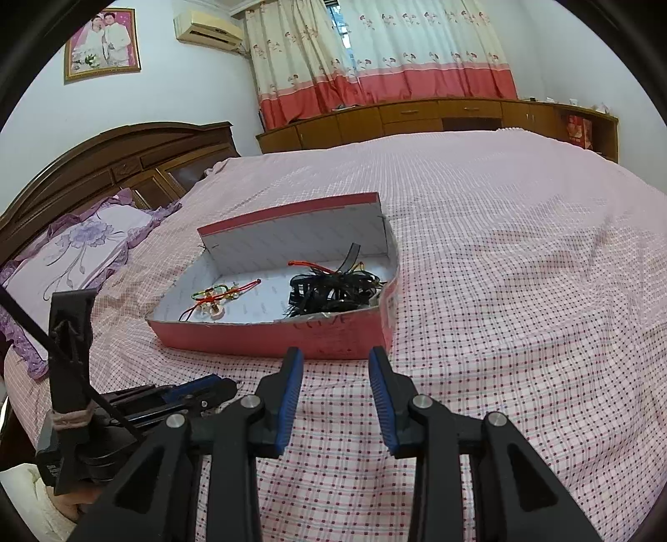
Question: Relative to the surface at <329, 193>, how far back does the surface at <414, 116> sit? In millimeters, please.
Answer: 1158 millimeters

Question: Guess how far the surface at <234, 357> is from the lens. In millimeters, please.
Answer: 223 millimeters

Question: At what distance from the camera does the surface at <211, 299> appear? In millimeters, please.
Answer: 294 millimeters

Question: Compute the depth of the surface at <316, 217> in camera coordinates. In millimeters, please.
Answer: 299 millimeters

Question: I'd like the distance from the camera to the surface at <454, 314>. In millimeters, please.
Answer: 201 millimeters

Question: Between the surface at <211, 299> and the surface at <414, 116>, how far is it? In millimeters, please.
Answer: 2195 millimeters

